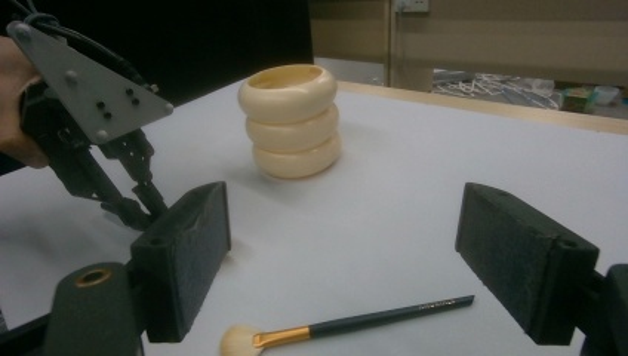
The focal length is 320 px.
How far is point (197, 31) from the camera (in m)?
0.818
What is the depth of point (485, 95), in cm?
204.7
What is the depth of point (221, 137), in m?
0.457
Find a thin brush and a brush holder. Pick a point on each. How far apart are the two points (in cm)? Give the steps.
Thin brush: pixel (245, 341), depth ≈ 19.7 cm
Brush holder: pixel (286, 95), depth ≈ 29.6 cm
Difference in the image plane ≈ 17.7 cm
Depth difference = 29.6 - 19.7 = 9.9 cm
Straight-line distance = √(difference in the image plane² + depth difference²) = √(17.7² + 9.9²) = 20.3 cm
